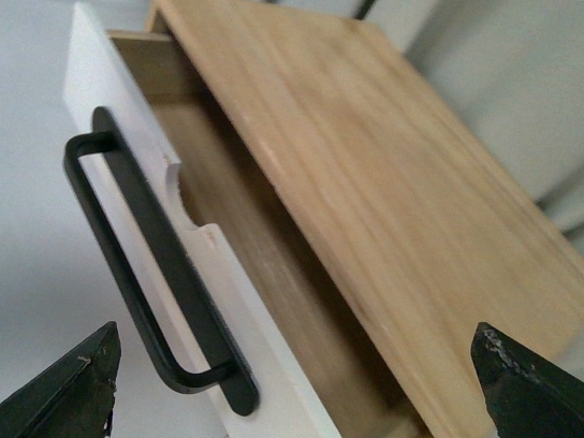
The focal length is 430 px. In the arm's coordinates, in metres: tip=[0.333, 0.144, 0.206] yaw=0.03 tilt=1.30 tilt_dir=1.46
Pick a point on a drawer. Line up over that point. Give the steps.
Drawer: at (275, 406)
Spot straight below the gripper: (188, 424)
Offset right in the picture: about 0.052 m
Offset up in the picture: about 0.026 m
Picture right, in the arm's axes = (cos(yaw), sin(yaw)) = (cos(0.03), sin(0.03)) = (1.000, 0.030)
Picture up, in the arm's axes = (-sin(yaw), cos(yaw)) = (-0.030, 1.000)
Move = offset right * picture right + offset up * picture up = 0.052 * (1.000, 0.030) + 0.026 * (-0.030, 1.000) = (0.051, 0.028) m
New position = tip + move = (0.333, 0.144) + (0.051, 0.028) = (0.384, 0.172) m
Length of the move = sqrt(0.051^2 + 0.028^2) = 0.058 m
Lined up before moving (within 0.02 m)? 0.058 >= 0.02, so no
